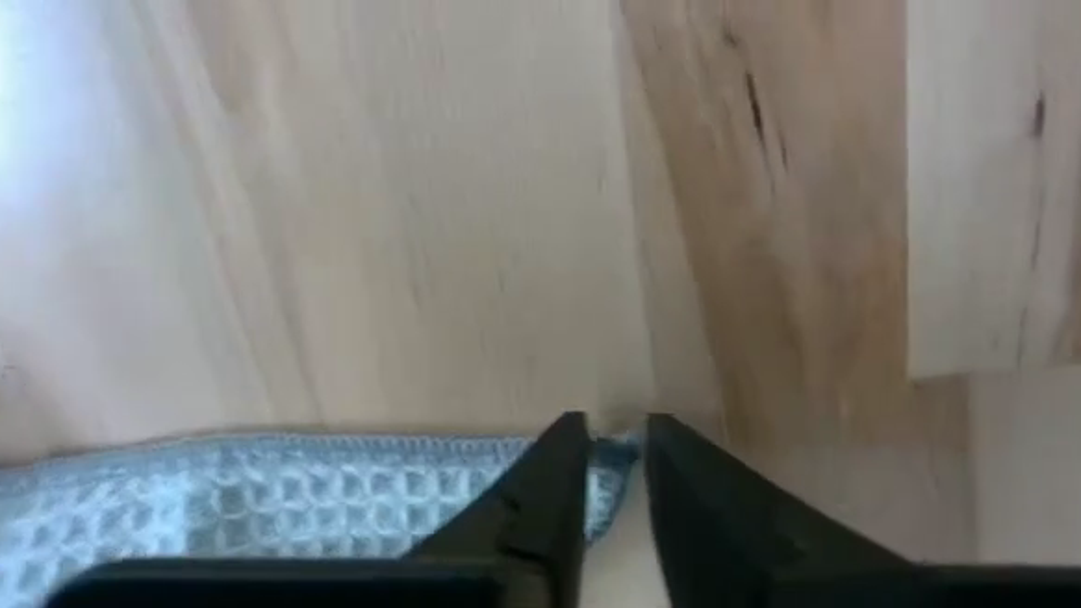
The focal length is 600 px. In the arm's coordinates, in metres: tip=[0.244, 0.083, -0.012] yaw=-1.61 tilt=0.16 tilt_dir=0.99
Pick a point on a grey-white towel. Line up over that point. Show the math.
Grey-white towel: at (616, 451)
Spot straight below the gripper: (629, 429)
Gap right in the image ≈ -0.002 m
Gap up in the image ≈ -0.004 m
Image right, in the arm's axes = (cos(yaw), sin(yaw)) = (cos(-1.61), sin(-1.61)) = (-0.039, -0.999)
Image up, in the arm's axes = (-sin(yaw), cos(yaw)) = (0.999, -0.039)
Move = gap right * image right + gap up * image up = -0.002 * (-0.039, -0.999) + (-0.004) * (0.999, -0.039) = (-0.004, 0.002) m
New position = tip + move = (0.244, 0.083) + (-0.004, 0.002) = (0.240, 0.085) m
Length of the move = sqrt((-0.004)^2 + 0.002^2) = 0.004 m
Lined up already (within 0.02 m)? 0.004 < 0.02, so yes
